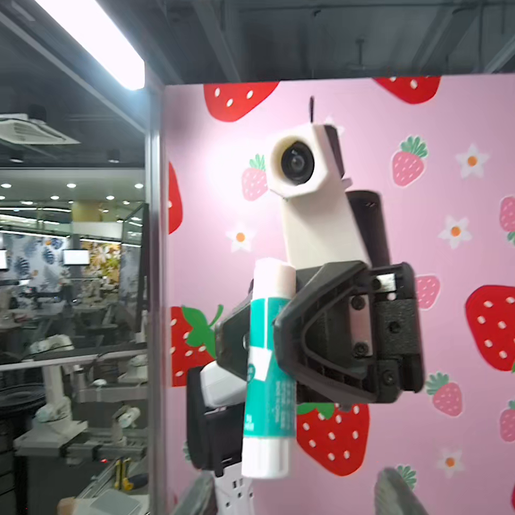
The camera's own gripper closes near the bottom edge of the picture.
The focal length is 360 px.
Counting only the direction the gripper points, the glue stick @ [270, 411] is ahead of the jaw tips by 4.4cm.
